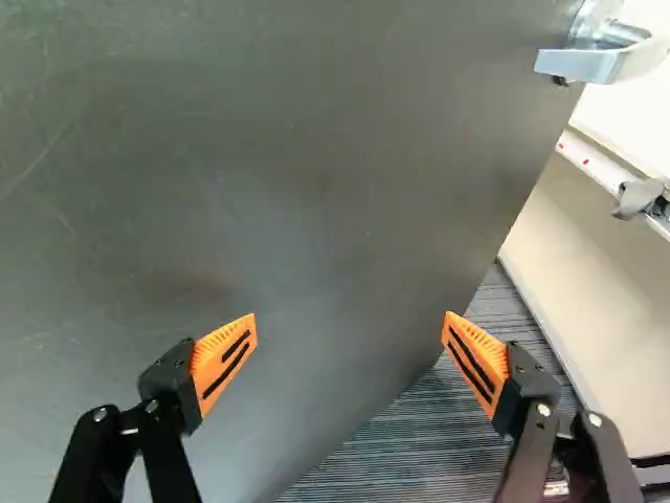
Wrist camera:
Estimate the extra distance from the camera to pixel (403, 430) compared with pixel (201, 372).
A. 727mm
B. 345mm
A
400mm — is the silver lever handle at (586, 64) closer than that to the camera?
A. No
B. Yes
B
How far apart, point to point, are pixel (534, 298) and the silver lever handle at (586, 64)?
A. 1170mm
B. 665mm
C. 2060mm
A
